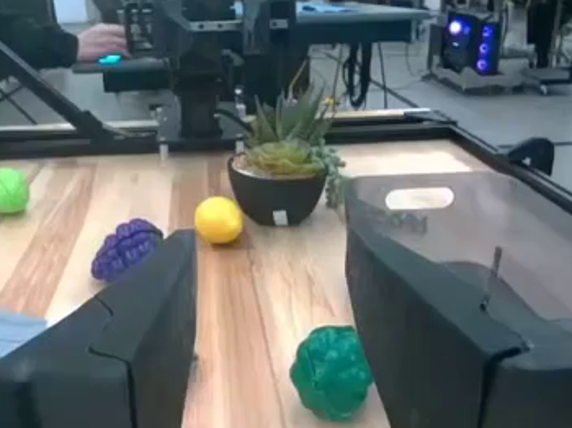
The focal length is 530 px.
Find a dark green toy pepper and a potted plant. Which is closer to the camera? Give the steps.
Dark green toy pepper: at (330, 376), depth ≈ 28.8 cm
Potted plant: at (288, 167), depth ≈ 50.3 cm
Comparison: 28.8 < 50.3
Closer to the camera: dark green toy pepper
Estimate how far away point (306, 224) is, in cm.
53.6
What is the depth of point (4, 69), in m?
0.713
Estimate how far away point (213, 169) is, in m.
0.691
